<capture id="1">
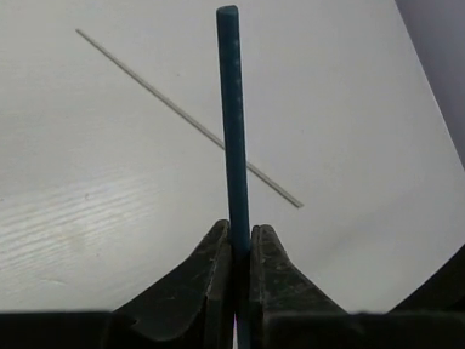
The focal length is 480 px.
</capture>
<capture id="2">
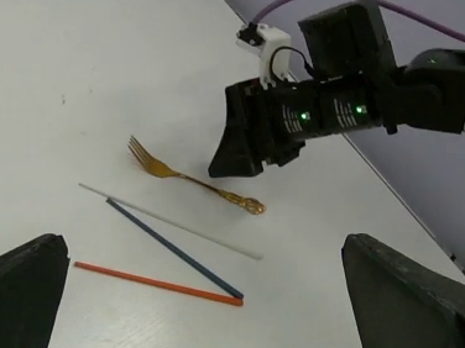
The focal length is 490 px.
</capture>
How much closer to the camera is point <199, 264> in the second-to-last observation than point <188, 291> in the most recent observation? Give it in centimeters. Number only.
40.2
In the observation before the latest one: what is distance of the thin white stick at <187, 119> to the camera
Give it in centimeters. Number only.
38.0
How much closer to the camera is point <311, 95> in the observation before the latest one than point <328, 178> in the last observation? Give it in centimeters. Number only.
27.5
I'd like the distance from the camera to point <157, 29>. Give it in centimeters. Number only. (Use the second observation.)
78.7
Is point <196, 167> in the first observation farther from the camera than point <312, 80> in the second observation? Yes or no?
no
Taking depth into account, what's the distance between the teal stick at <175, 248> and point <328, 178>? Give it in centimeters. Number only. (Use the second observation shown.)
32.1
